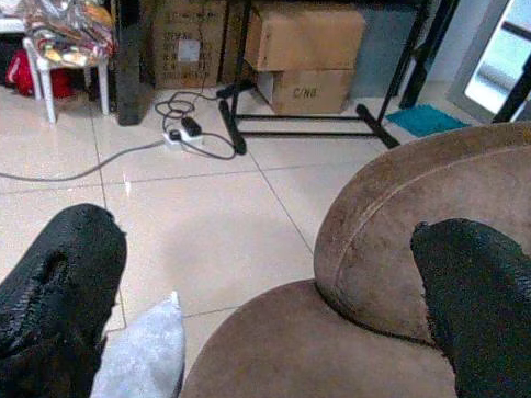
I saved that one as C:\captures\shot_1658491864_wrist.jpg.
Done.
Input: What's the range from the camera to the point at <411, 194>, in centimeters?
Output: Around 58.5 centimetres.
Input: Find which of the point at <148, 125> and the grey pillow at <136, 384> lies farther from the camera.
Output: The point at <148, 125>.
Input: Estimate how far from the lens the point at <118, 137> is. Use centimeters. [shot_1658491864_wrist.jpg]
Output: Around 163.2 centimetres.
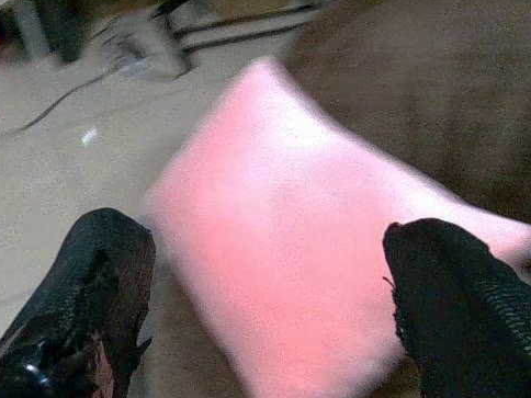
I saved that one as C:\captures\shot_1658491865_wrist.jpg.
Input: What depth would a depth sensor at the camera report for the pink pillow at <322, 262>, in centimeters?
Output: Around 40.3 centimetres.
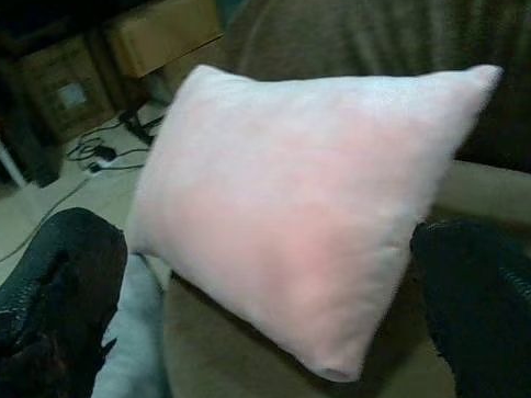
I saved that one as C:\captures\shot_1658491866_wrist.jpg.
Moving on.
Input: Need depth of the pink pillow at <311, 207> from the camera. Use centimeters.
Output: Around 35.9 centimetres.
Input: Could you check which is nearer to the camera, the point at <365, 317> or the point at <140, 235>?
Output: The point at <365, 317>.
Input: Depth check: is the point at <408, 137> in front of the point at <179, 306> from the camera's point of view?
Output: Yep.
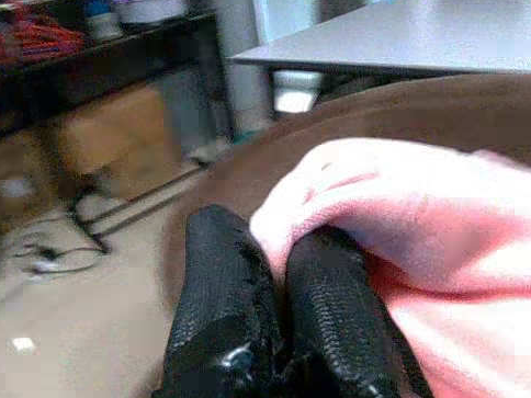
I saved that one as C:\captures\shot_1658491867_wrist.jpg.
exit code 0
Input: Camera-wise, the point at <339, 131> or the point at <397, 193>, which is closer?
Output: The point at <397, 193>.
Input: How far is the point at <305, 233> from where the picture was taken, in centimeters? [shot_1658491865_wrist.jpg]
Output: Around 41.9 centimetres.
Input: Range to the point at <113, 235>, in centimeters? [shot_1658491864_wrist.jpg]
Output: Around 9.2 centimetres.
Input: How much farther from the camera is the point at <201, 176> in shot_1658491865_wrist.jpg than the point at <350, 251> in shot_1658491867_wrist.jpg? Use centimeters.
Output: 43.5 centimetres.
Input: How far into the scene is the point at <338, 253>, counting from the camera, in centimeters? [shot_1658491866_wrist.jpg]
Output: Around 33.8 centimetres.
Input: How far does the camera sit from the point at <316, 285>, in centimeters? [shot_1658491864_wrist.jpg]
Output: Around 71.9 centimetres.
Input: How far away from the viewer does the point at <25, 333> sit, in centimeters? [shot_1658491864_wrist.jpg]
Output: Around 6.0 centimetres.
